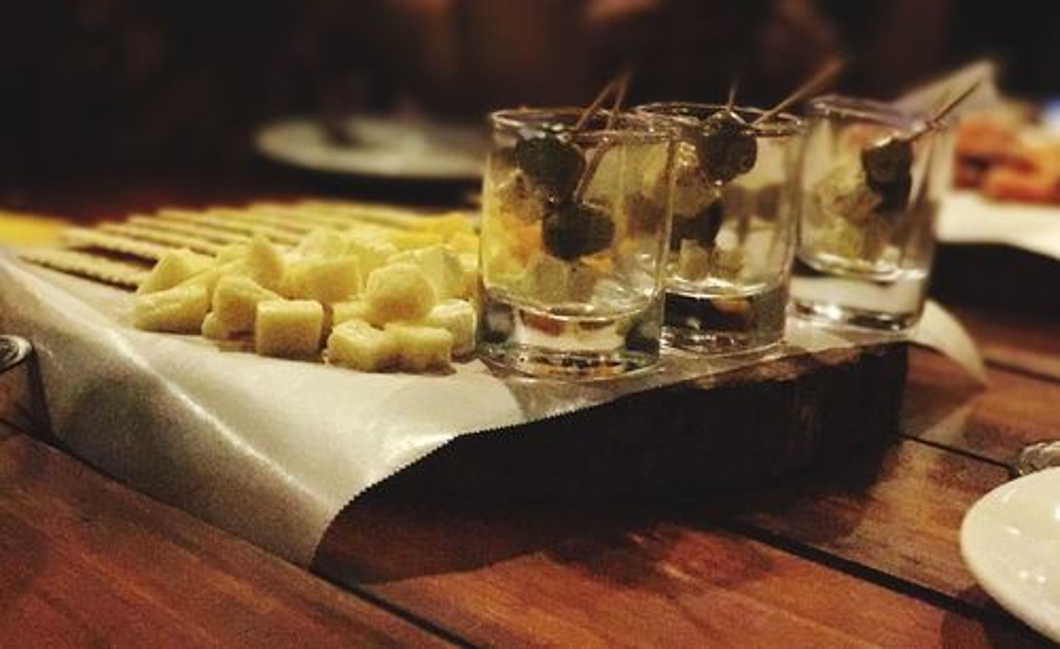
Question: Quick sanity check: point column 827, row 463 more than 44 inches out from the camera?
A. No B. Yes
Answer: A

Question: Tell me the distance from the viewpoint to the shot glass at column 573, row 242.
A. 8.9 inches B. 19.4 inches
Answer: B

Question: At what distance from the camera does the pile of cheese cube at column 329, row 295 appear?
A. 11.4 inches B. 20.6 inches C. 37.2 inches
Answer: B

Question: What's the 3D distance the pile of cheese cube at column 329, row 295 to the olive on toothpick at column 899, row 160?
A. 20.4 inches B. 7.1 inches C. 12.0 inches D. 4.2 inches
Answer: B

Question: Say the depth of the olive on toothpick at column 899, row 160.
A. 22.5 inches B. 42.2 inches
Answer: A

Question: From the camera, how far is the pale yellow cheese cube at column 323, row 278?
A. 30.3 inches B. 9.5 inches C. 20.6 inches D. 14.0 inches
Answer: C

